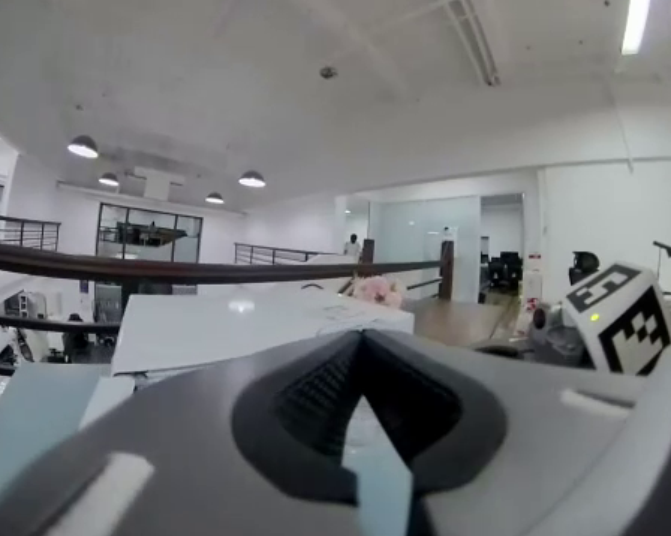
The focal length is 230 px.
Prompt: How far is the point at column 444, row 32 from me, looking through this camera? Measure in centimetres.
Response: 148.7

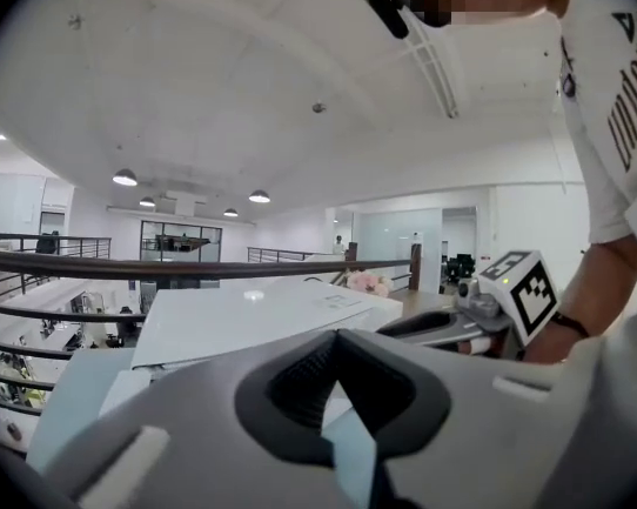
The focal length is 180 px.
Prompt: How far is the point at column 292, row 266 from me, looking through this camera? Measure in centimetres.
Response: 105.0

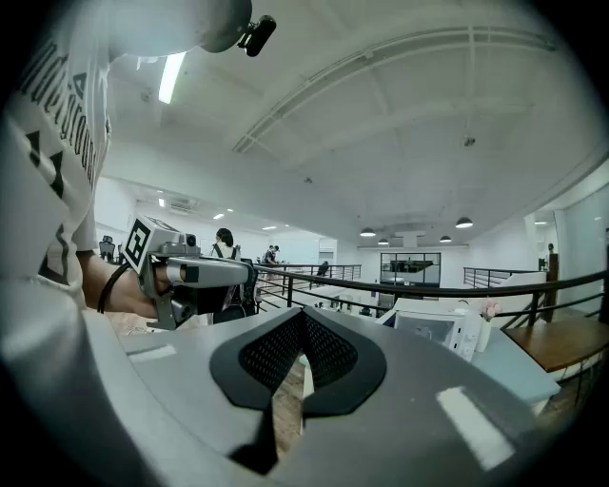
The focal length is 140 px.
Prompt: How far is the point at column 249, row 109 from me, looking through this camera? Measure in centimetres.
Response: 174.4

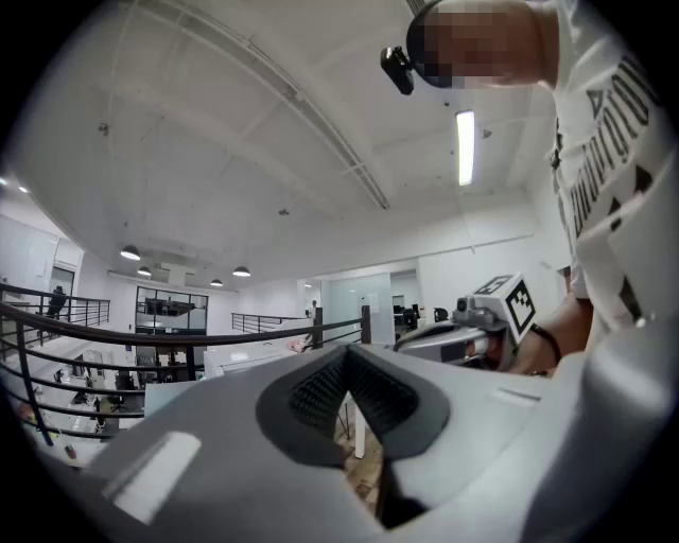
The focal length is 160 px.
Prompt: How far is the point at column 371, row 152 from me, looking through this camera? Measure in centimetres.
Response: 207.4

